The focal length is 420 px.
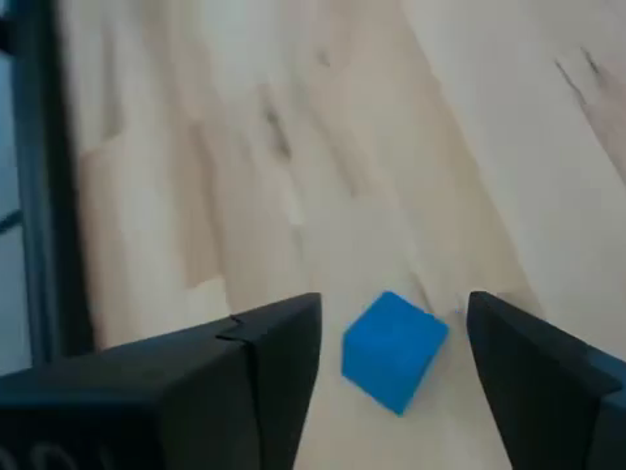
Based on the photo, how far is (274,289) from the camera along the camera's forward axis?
20.3 cm

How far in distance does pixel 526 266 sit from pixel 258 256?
0.12m

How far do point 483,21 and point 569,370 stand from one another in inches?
6.57

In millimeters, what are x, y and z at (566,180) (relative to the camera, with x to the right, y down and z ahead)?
(96, -20, 150)

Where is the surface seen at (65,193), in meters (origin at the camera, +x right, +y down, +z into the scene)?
(-0.156, -0.026, 0.284)

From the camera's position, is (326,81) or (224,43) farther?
(224,43)

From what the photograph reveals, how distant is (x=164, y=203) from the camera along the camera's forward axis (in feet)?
0.81

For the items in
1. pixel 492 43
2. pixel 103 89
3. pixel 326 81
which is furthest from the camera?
pixel 103 89

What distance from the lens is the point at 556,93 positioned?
158mm

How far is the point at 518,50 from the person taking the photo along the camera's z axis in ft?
0.55

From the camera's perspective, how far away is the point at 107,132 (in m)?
0.28

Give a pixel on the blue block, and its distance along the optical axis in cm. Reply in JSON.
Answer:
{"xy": [393, 351], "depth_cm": 15.4}

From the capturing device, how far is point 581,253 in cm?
14.3

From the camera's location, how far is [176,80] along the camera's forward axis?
0.865 feet

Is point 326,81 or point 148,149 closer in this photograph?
point 326,81

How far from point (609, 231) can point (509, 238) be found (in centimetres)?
3.4

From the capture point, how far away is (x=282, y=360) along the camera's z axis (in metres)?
0.07

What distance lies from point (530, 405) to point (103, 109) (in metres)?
0.30
